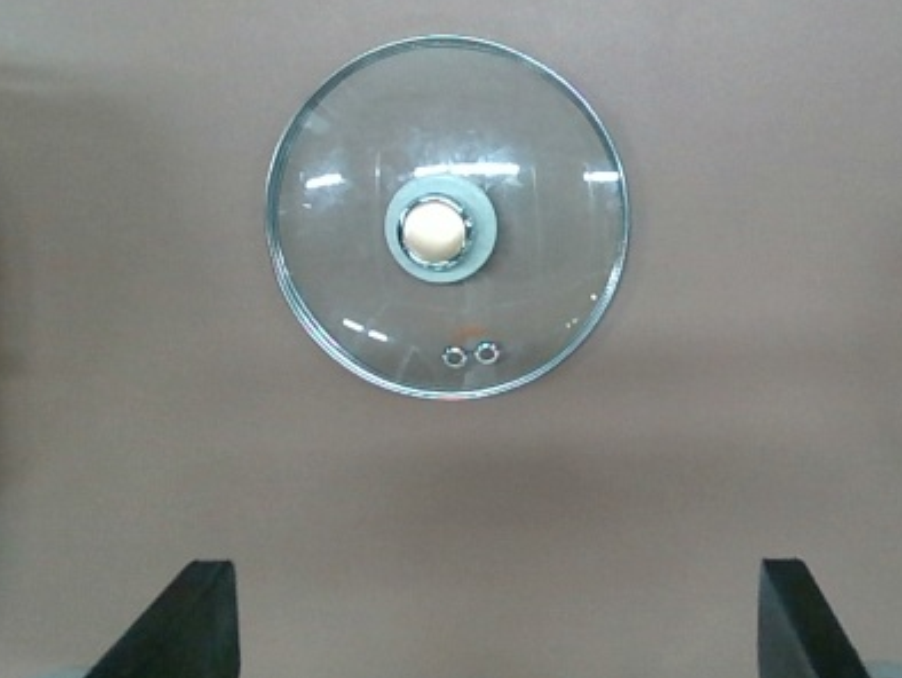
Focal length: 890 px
The distance separating the lid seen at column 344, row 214 from the fingertips is 44.8 centimeters.
